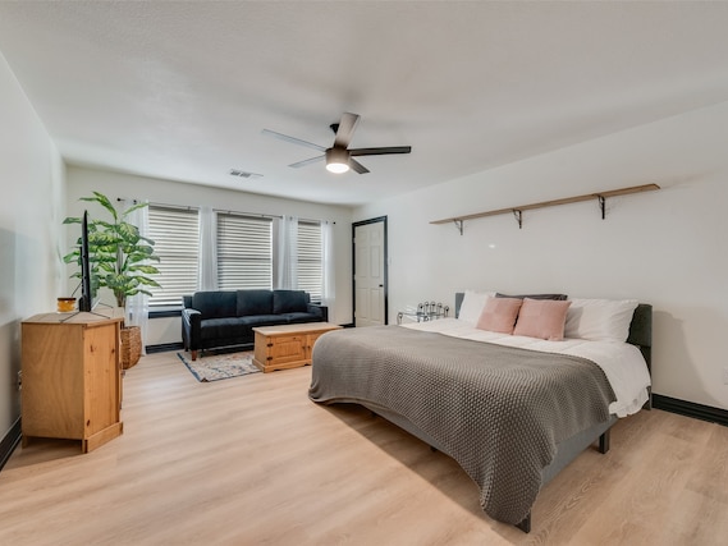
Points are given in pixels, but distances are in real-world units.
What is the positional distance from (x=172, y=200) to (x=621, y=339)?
18.7ft

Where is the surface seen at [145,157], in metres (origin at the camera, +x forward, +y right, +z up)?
(4.03, -2.54, 1.34)

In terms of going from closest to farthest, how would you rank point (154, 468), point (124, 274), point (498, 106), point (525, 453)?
point (525, 453) < point (154, 468) < point (498, 106) < point (124, 274)

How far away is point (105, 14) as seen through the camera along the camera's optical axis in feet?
5.95

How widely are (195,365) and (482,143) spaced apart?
418 cm

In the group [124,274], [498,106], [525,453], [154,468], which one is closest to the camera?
[525,453]

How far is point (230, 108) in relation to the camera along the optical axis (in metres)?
2.76

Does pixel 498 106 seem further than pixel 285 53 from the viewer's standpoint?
Yes

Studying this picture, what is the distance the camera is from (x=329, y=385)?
2.89 meters

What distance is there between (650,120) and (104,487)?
4762 millimetres

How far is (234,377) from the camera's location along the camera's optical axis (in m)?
3.73

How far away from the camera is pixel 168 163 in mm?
4192

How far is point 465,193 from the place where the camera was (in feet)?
15.0

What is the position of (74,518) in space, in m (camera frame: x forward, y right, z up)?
(1.65, -1.36, -1.16)

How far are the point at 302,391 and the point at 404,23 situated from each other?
3022mm

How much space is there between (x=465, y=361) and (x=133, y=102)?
3.16 m

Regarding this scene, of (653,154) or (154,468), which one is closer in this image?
(154,468)

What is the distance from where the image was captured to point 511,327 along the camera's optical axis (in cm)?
315

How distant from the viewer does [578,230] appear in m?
3.38

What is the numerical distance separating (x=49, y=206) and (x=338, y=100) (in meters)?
3.10

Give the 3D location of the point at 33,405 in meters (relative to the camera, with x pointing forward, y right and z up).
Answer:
(2.25, -2.11, -0.85)

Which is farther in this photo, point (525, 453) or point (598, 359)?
point (598, 359)

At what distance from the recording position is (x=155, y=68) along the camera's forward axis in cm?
227
